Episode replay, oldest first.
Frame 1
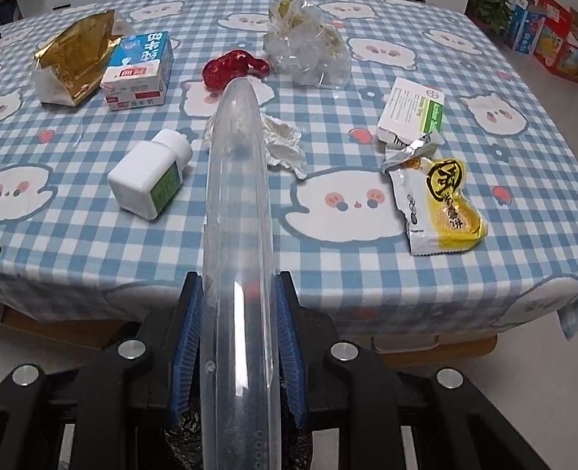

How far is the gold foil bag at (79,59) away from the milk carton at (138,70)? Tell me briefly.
My estimate is 12.3 centimeters.
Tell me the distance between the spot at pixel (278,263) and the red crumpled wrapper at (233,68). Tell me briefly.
They're about 23.6 centimeters apart.
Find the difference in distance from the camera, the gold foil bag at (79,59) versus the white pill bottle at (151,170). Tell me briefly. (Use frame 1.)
Something like 10.7 centimeters.
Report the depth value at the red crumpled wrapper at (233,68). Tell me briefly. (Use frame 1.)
Maybe 35.8 centimeters.
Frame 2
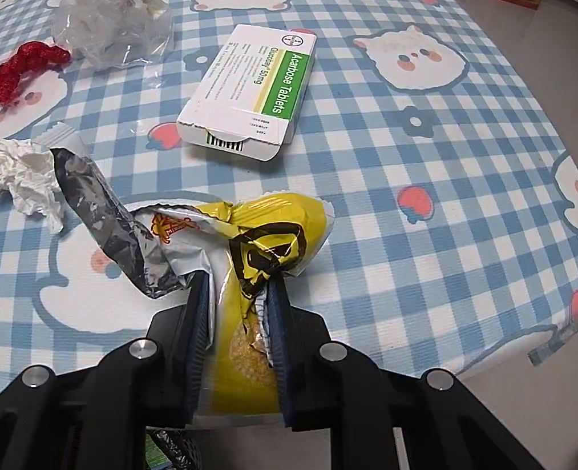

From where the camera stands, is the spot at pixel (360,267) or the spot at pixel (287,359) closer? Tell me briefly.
The spot at pixel (287,359) is closer.
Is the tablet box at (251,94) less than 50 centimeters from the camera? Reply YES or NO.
YES.
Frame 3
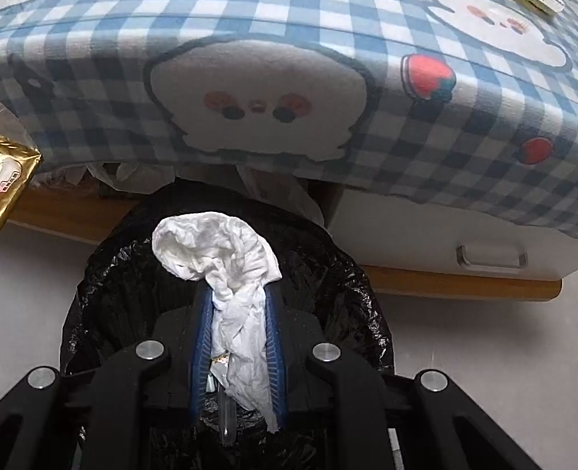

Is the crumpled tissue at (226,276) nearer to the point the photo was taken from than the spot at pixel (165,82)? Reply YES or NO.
YES.
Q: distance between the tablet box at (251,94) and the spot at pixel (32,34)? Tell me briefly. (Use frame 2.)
About 28.8 centimeters, straight-line.
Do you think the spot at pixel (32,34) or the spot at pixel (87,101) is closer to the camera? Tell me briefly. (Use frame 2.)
It's the spot at pixel (87,101).
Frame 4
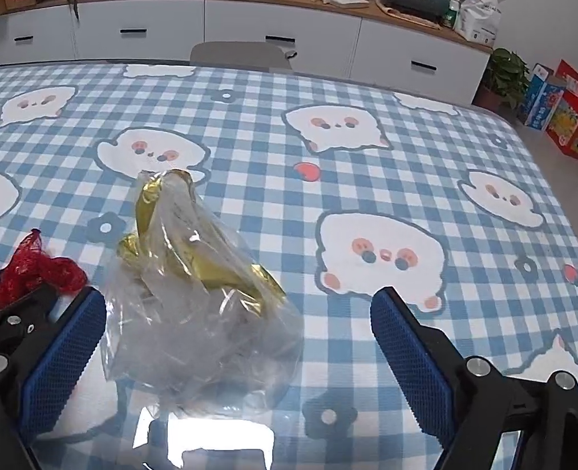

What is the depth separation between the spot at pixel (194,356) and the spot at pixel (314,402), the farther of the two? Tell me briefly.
The spot at pixel (314,402) is farther by 3.9 centimeters.
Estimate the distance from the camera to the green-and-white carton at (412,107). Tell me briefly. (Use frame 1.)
33.1 centimeters or so.
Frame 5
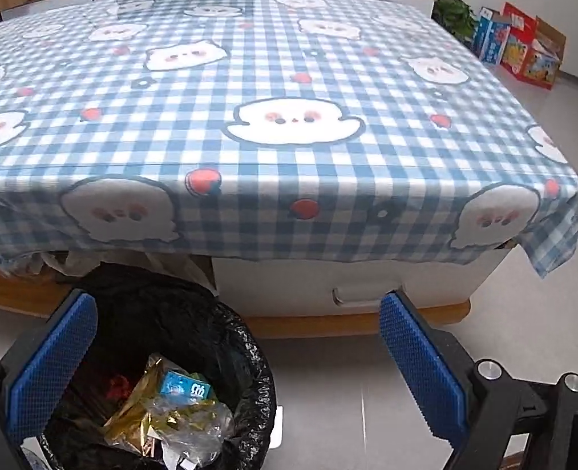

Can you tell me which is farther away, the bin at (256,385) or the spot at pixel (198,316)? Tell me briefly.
The spot at pixel (198,316) is the more distant one.
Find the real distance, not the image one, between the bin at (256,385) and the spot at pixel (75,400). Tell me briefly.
About 25.0 centimeters apart.
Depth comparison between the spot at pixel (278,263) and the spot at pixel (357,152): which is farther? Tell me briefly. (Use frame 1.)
The spot at pixel (357,152), it's more distant.
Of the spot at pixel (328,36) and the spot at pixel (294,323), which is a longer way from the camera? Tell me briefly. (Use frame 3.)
The spot at pixel (328,36), by depth.
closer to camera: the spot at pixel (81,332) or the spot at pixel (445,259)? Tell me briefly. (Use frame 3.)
The spot at pixel (81,332) is closer.
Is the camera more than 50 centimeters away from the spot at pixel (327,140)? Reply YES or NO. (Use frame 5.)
NO.
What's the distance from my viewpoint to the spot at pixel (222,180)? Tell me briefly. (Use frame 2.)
It's 19.5 centimeters away.
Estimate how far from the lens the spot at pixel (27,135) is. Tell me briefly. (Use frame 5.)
26.6 centimeters.
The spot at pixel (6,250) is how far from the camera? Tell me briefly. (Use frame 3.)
51.8 centimeters from the camera.
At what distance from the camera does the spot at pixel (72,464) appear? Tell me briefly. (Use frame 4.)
The depth is 12.8 centimeters.
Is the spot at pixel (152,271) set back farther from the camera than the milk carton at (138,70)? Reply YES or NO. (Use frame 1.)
NO.
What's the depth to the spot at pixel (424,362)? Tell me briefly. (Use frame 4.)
Somewhere near 8.3 centimeters.
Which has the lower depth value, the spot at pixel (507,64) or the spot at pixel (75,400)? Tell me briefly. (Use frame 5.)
The spot at pixel (75,400) is closest.
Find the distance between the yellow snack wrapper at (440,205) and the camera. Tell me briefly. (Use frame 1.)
Around 29.0 centimeters.
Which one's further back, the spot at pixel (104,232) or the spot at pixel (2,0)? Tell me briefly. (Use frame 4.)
The farther one is the spot at pixel (2,0).
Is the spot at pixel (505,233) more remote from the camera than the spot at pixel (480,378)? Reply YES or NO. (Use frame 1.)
NO.
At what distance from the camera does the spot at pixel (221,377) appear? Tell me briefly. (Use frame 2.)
That's 10.1 centimeters.
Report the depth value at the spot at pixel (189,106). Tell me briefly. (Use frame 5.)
That's 30.9 centimeters.
